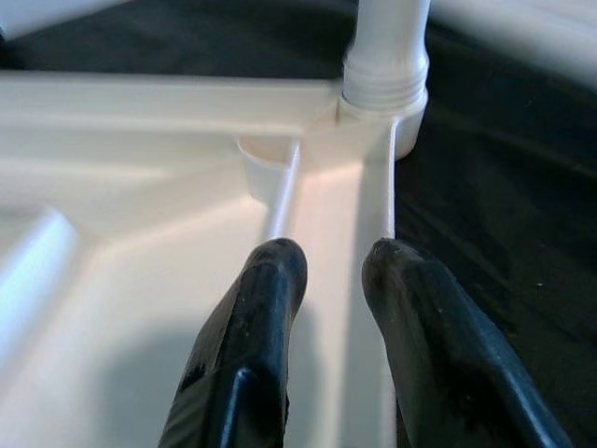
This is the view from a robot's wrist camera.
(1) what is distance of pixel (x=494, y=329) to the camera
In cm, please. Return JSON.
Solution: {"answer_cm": 6.3}
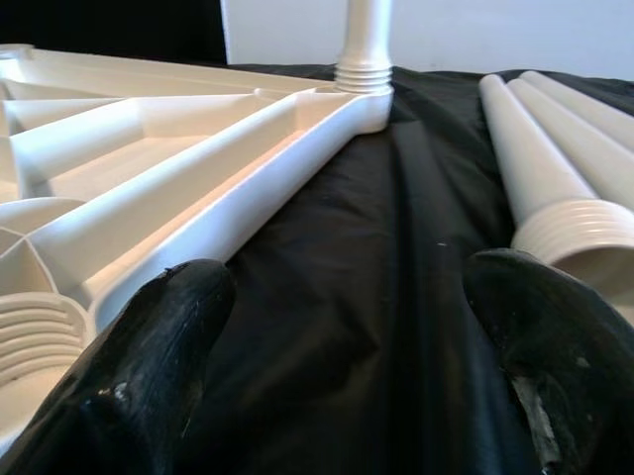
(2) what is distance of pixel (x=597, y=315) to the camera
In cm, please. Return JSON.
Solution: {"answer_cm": 6.4}
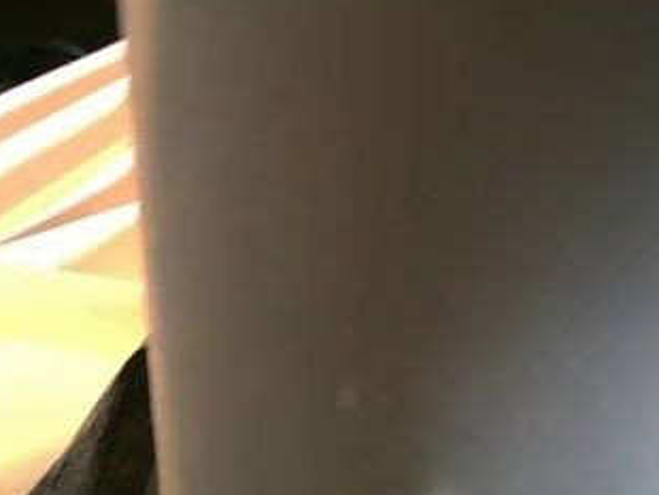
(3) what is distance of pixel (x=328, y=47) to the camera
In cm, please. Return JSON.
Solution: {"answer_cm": 4.7}
